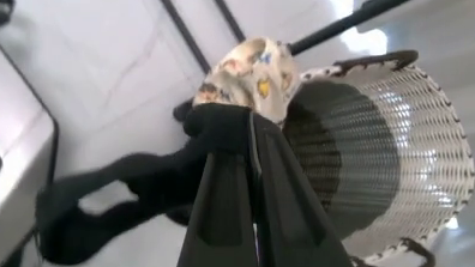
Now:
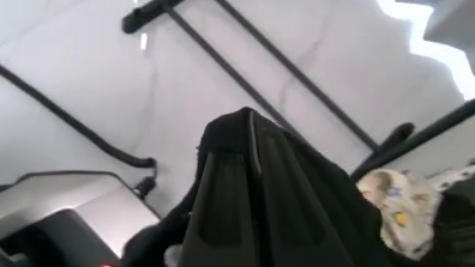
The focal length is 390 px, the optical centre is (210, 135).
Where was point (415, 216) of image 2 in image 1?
[277, 90]
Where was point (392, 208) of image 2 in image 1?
[258, 75]
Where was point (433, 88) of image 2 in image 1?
[317, 19]
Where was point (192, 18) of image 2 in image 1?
out of view
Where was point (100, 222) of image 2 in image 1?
out of view
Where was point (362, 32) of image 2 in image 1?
out of view
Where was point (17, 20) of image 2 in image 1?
out of view
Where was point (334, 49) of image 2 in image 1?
out of view
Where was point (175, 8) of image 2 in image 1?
out of view
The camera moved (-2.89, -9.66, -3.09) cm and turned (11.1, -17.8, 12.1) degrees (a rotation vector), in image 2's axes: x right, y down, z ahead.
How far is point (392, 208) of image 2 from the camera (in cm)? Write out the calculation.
Same point in image 1: (258, 75)
Lens distortion: small
Without the rotation = (258, 75) rotated by (-11.1, 17.8, -12.1) degrees = (381, 126)
Parallax in y = 126 − 208 = -82 px
Pixels from centre = 126 − 135 = -9 px
Depth = (focal length × move down − pixels from centre × move ahead) ÷ parallax = (390 × (-9.66) − (-9) × (-3.09)) ÷ (-82) = (-3767.4 − 27.81) ÷ (-82) = -3795.21 ÷ (-82) = 46.3 cm
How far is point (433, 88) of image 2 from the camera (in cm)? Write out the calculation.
Same point in image 1: (317, 19)
Lens distortion: small
Without the rotation = (317, 19) rotated by (-11.1, 17.8, -12.1) degrees = (432, 53)
Parallax in y = 53 − 88 = -35 px
Pixels from centre = 53 − 135 = -82 px
Depth = (focal length × move down − pixels from centre × move ahead) ÷ parallax = (390 × (-9.66) − (-82) × (-3.09)) ÷ (-35) = (-3767.4 − 253.38) ÷ (-35) = -4020.78 ÷ (-35) = 114.9 cm
